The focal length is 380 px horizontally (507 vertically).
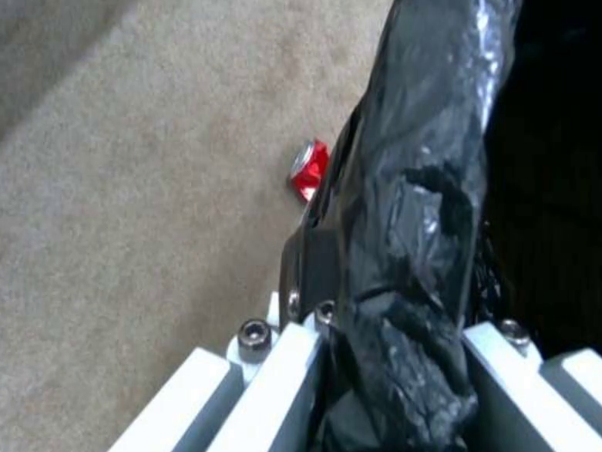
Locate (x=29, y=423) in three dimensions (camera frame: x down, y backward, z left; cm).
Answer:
(15.0, -39.8, 27.4)

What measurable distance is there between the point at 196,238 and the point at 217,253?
0.097 ft

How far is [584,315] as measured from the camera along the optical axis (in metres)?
0.200

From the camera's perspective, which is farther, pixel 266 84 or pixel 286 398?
pixel 266 84

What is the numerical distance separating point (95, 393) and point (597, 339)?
45.4 centimetres

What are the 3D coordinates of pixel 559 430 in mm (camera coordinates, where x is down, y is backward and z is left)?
(26, -61, -43)

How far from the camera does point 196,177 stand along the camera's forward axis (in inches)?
20.17

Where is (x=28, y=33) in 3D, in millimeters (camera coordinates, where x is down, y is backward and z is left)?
(-178, -480, 336)

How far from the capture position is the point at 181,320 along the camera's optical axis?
46.6 centimetres

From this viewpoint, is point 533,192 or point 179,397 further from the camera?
point 533,192

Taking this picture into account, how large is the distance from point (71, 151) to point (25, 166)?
4.7cm

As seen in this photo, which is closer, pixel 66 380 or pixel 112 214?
pixel 66 380

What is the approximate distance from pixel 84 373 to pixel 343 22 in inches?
21.70

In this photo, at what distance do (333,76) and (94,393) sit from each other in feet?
1.552

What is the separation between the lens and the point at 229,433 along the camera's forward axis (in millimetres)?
66

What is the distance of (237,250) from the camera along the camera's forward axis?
1.668 feet

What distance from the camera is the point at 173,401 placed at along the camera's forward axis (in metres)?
0.073

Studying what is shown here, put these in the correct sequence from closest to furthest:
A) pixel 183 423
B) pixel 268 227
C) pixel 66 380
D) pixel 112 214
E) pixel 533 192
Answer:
pixel 183 423 → pixel 533 192 → pixel 66 380 → pixel 112 214 → pixel 268 227

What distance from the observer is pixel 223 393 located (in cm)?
7.9

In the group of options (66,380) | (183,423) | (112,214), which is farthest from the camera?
(112,214)

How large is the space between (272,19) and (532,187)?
0.496 meters

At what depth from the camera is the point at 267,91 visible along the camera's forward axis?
577 millimetres

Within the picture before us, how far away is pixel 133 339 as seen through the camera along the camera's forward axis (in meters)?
0.445
